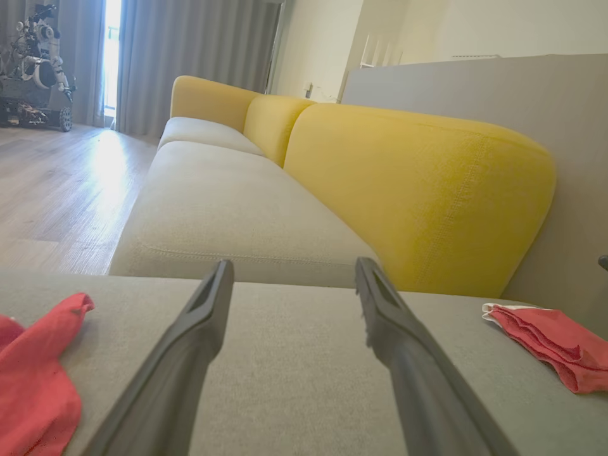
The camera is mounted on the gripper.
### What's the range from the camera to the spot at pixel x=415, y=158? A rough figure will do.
0.7 m

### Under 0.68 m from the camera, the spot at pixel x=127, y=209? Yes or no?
No

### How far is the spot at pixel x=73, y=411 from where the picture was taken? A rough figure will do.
0.2 m

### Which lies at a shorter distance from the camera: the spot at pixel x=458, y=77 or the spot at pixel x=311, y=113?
The spot at pixel x=458, y=77

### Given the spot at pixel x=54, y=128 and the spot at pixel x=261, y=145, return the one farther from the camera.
The spot at pixel x=54, y=128

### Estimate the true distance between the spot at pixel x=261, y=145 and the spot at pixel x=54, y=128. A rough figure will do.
2.0 m

